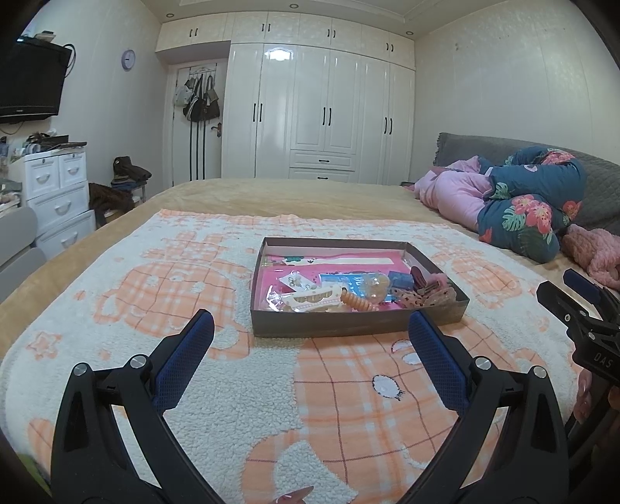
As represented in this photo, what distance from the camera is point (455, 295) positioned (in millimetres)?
276

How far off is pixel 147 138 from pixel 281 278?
3.020 m

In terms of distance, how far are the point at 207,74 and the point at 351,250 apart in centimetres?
335.8

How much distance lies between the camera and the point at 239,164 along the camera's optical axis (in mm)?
2525

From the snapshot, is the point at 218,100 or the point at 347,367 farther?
the point at 218,100

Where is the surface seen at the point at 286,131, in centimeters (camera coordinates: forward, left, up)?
(247.3, 25.9, 131.0)

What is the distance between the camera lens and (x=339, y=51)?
2146 mm

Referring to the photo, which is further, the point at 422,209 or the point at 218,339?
the point at 422,209

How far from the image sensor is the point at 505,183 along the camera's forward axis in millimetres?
647

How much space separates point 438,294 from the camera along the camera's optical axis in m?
0.281

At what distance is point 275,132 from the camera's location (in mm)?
2457

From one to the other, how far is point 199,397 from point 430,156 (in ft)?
9.692

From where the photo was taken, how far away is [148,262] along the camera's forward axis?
14.63 inches

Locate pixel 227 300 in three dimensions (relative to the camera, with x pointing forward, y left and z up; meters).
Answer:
(0.313, 0.114, -0.074)

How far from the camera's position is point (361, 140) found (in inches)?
103.54

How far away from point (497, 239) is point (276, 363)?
804 mm

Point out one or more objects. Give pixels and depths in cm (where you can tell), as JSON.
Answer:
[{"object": "orange spiral tie", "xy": [355, 301]}, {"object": "cream clip card", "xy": [314, 299], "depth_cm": 27.0}, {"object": "shallow brown box", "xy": [349, 324], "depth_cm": 26.3}, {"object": "blue card", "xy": [345, 282]}]

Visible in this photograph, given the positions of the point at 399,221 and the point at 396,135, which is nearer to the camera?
the point at 399,221
